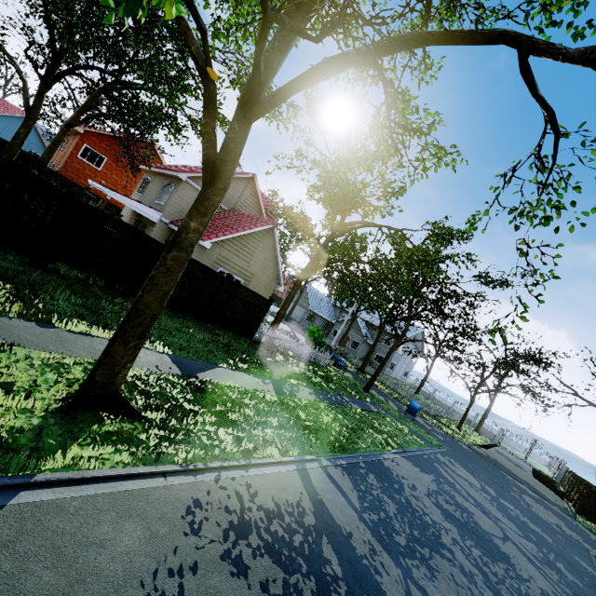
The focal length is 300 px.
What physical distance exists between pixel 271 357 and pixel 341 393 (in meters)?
4.58

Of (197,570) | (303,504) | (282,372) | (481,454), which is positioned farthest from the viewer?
(481,454)

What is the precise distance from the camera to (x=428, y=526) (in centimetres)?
739

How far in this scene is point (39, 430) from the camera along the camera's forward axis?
3.86 meters

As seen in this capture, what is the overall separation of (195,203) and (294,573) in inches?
221

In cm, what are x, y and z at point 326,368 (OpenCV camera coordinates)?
(194, 480, 2034)

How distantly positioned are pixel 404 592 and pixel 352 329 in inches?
1675

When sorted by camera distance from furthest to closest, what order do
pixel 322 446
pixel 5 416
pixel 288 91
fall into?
pixel 322 446 → pixel 288 91 → pixel 5 416

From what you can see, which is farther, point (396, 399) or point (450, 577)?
point (396, 399)

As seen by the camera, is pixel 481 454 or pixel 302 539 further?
pixel 481 454

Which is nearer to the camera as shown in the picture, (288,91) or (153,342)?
(288,91)

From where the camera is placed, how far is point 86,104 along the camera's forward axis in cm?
2450

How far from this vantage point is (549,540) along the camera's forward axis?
39.3 ft

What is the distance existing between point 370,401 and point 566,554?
9.91 meters

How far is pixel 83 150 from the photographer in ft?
91.3

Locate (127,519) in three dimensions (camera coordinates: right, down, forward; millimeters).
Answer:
(-1986, 2570, 3463)

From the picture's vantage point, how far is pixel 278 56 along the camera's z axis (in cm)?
497

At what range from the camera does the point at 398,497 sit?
315 inches

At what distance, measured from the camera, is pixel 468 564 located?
6691 millimetres

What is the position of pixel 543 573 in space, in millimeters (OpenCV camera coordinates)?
(7044, 7900, 8555)

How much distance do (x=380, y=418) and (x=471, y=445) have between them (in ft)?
55.0

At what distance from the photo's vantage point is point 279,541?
4375mm

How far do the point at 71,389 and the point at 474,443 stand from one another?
33.6 metres
